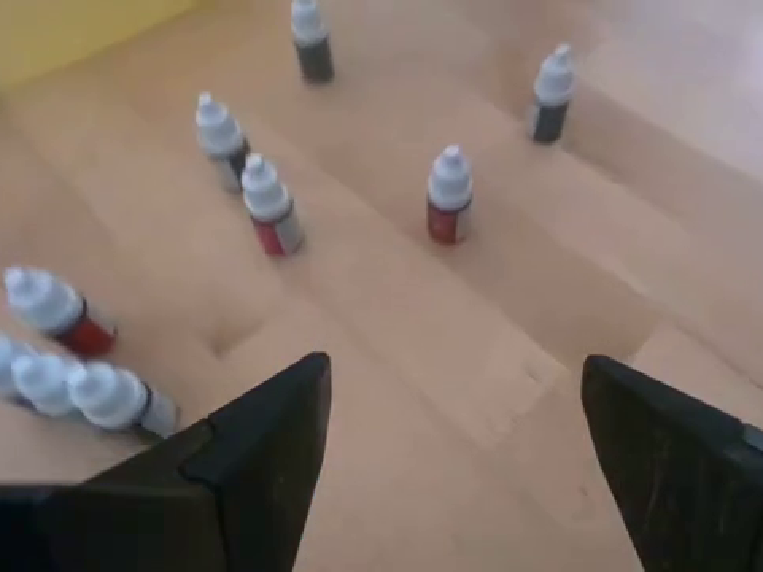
(1) How far across, left or right, is the small bottle @ 48,304 from the jaws? Round it.
Solution: left: 5 in
